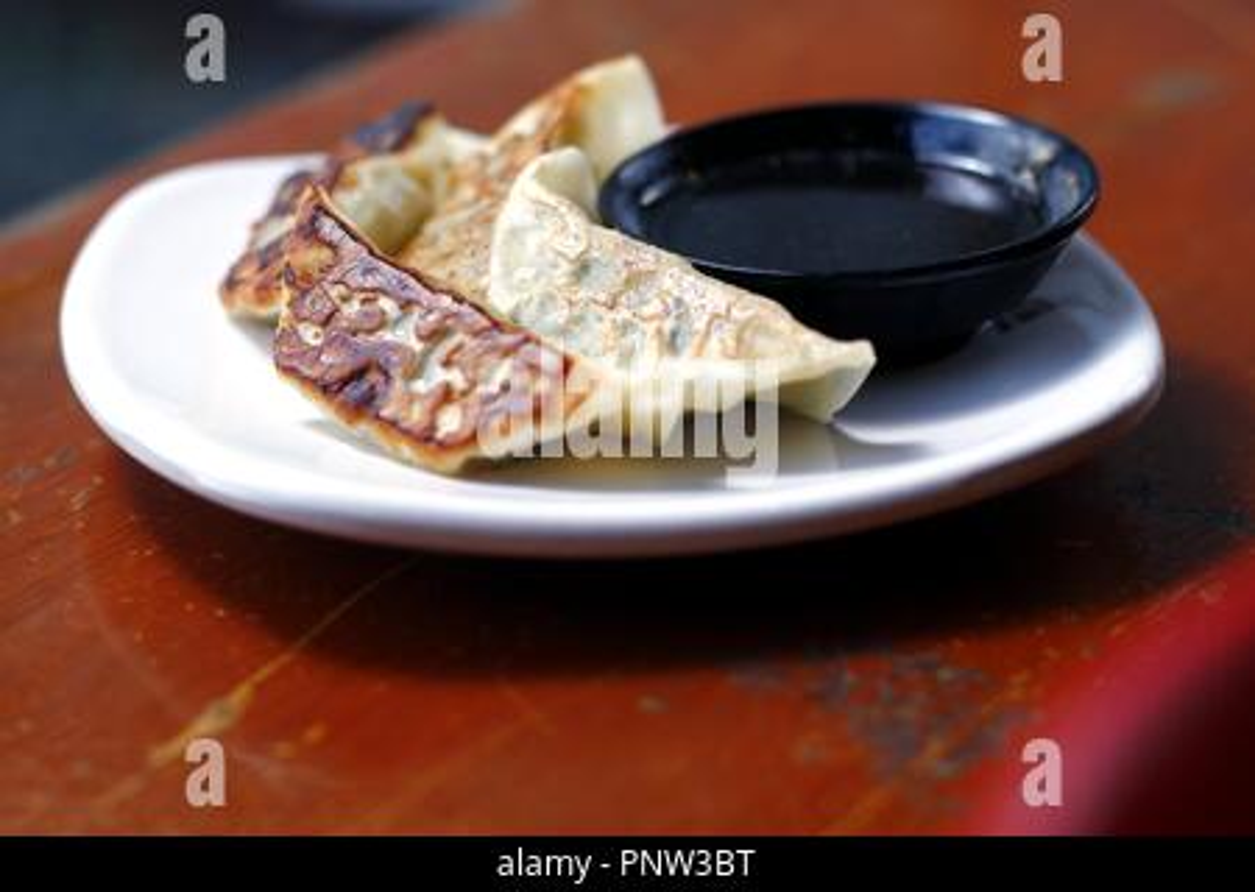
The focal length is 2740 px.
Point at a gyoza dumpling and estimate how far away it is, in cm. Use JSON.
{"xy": [651, 302], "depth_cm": 48.2}
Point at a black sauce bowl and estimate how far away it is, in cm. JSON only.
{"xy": [874, 160], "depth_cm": 55.5}
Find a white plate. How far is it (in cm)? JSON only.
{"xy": [573, 503], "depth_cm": 44.7}
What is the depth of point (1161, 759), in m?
0.431
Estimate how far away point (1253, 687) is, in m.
0.450
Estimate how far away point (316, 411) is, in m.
0.492
